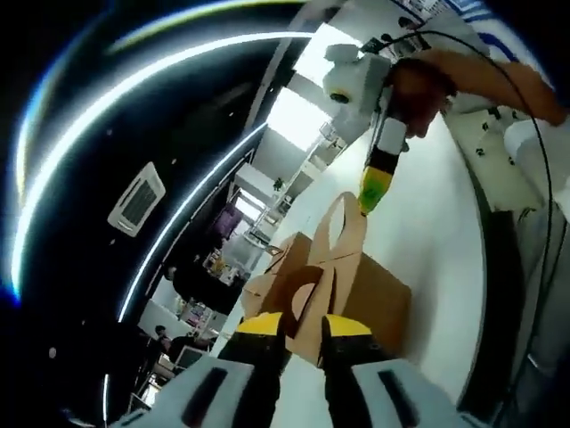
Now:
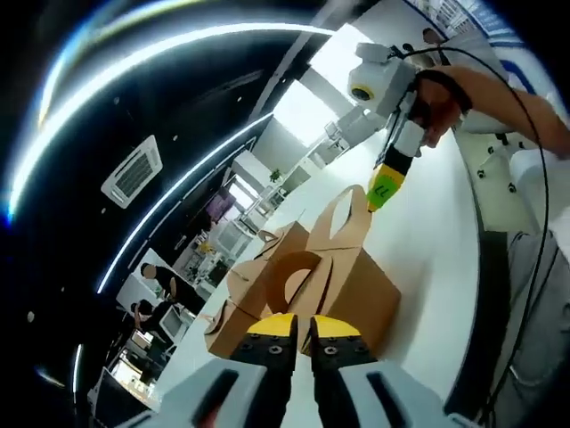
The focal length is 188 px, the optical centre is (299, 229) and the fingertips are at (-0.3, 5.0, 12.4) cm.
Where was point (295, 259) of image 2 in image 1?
[298, 275]
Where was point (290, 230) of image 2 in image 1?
[294, 241]
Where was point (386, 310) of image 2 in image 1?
[397, 311]
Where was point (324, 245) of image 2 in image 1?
[325, 256]
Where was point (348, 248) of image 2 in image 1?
[349, 255]
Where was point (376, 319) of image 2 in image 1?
[389, 322]
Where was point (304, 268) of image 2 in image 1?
[308, 283]
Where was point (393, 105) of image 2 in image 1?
[372, 103]
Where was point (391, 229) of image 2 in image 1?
[391, 226]
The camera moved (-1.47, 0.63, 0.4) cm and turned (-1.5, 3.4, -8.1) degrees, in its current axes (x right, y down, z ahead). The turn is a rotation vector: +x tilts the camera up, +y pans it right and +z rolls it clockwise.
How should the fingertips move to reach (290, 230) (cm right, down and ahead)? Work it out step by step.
Match in image 1: (294, 241)
Lens distortion: small
Without the rotation = (294, 241) rotated by (1.5, -3.4, 8.1) degrees = (282, 234)
Disparity in x = 282 - 290 = -8 px, too small to triangulate
Depth: about 35.9 cm
Right of the camera = (x - centre x) * depth / focal length = (290 - 299) * 35.9 / 188 = -1.7 cm
Down from the camera = (y - centre y) * depth / focal length = (230 - 229) * 35.9 / 188 = 0.2 cm
From the fingertips = (right, down, depth) - fingertips = (-1.7, 0.2, 35.9) - (-0.3, 5.0, 12.4) = (-1.4, -4.8, 23.5) cm
Would the fingertips close on that exact spot? no
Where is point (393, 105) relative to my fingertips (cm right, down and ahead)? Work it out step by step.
Match in image 1: (372, 103)
Lens distortion: too large to triangulate
Depth: about 16.1 cm
Right of the camera: about 10.8 cm
Down from the camera: about -14.2 cm
From the fingertips = (right, down, depth) - fingertips = (10.8, -14.2, 16.1) - (-0.3, 5.0, 12.4) = (11.1, -19.2, 3.7) cm
Would the fingertips close on that exact spot? no
